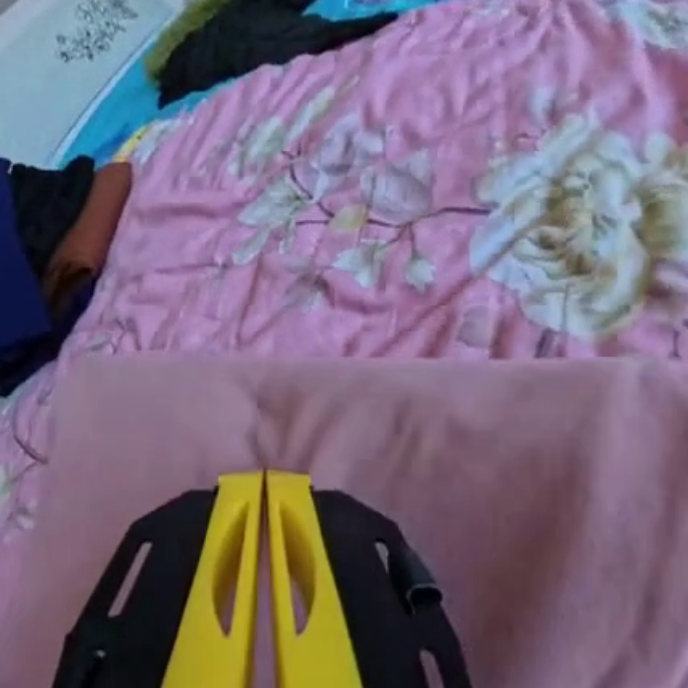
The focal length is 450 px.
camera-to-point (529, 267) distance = 27.5 cm
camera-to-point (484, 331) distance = 26.3 cm
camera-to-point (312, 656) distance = 6.1 cm
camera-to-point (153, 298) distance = 46.1 cm
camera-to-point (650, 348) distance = 20.9 cm
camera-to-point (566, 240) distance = 27.2 cm
